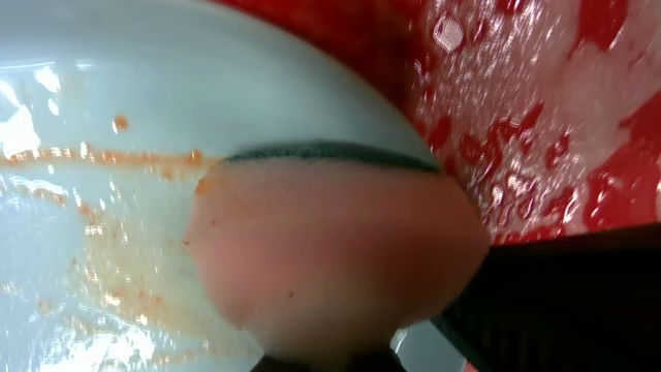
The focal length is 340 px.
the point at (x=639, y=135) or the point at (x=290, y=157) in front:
The point at (x=290, y=157).
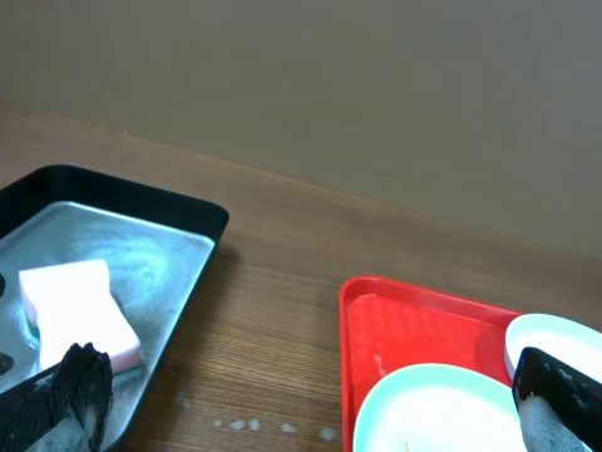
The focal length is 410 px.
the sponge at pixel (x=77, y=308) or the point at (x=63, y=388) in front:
The point at (x=63, y=388).
